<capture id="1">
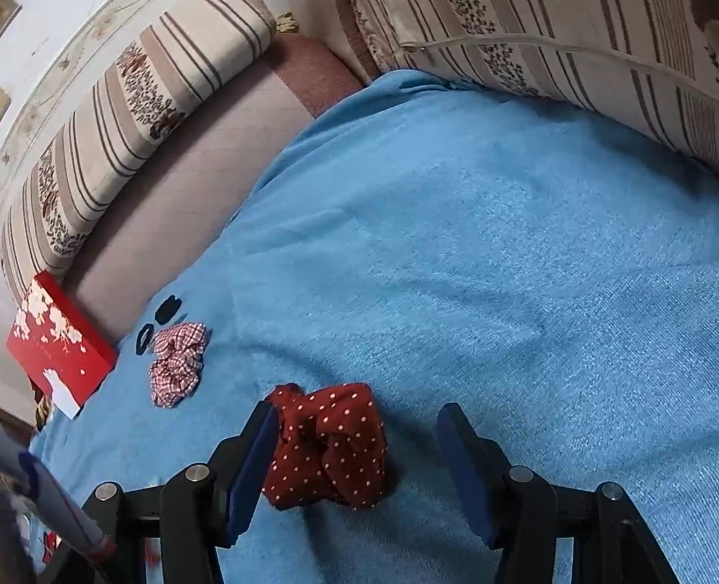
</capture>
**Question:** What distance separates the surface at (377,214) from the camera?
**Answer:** Somewhere near 271 millimetres.

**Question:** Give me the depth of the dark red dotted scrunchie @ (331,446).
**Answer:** Approximately 137 millimetres.

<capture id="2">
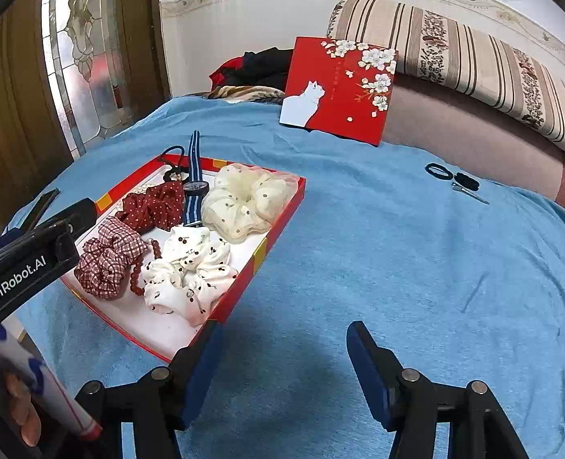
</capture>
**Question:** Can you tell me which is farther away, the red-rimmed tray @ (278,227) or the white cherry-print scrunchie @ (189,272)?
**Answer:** The red-rimmed tray lies farther out.

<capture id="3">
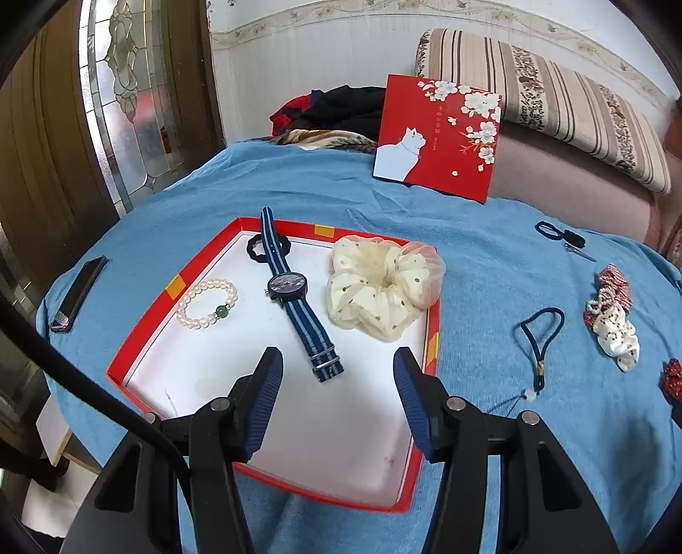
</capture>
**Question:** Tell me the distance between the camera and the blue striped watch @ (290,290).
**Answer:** I'd estimate 236 millimetres.

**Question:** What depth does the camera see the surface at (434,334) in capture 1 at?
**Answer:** The depth is 181 millimetres.

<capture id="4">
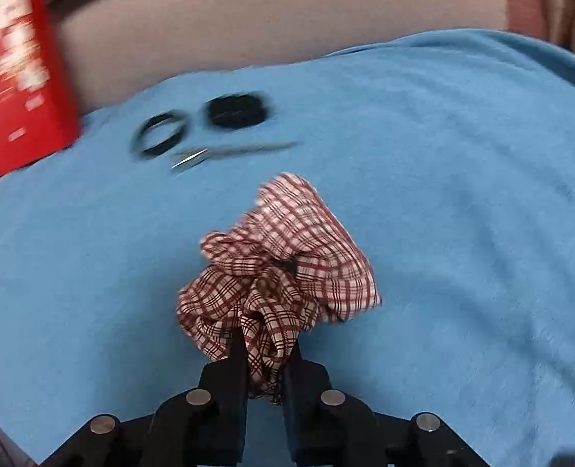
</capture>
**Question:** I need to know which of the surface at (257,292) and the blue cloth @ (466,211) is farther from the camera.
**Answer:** The more distant is the blue cloth @ (466,211).

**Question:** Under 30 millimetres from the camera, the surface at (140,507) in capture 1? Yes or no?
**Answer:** no

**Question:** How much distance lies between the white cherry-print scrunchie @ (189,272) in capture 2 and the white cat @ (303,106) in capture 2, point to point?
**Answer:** The distance is about 466 millimetres.

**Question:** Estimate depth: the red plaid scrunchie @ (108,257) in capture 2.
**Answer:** Close to 213 millimetres.

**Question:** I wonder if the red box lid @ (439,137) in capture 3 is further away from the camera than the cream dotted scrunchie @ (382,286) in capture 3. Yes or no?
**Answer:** yes

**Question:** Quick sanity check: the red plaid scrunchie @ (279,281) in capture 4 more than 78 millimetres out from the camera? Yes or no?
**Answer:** yes

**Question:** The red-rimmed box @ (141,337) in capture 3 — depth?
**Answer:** About 202 millimetres from the camera.

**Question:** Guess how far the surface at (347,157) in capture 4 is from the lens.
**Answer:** Close to 192 millimetres.

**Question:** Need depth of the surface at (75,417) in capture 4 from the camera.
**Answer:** 120 millimetres from the camera.

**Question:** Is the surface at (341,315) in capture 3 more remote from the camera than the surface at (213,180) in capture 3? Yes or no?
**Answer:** no

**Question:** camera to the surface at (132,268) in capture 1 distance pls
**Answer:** About 500 millimetres.

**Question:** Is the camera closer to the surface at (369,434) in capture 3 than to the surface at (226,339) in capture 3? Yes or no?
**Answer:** yes

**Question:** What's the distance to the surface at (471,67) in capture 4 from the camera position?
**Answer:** 248 millimetres.

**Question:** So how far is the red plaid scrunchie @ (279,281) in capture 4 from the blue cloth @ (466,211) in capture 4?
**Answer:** It comes to 114 millimetres.

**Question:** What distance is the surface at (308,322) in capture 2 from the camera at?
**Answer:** The camera is 198 millimetres from the surface at (308,322) in capture 2.

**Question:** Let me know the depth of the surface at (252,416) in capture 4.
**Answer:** Roughly 119 millimetres.

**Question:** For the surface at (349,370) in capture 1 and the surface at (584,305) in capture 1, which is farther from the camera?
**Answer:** The surface at (349,370) in capture 1, it's more distant.

